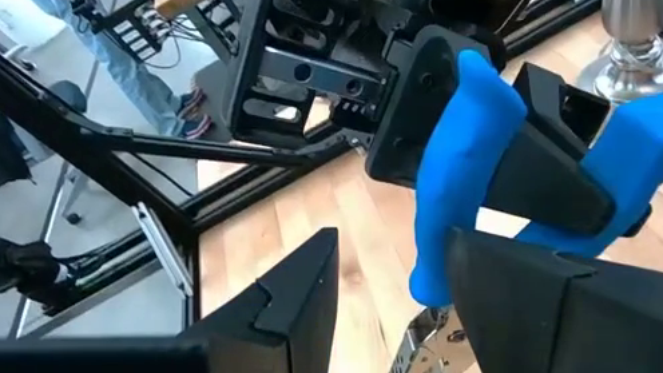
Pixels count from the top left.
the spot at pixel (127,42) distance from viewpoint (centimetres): 178
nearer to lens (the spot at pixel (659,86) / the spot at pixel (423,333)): spot at pixel (423,333)
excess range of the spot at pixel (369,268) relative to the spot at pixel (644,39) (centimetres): 12
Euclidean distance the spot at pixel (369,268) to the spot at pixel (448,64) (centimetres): 40
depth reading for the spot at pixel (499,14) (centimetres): 18
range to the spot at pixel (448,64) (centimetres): 15
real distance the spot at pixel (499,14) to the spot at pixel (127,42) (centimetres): 190
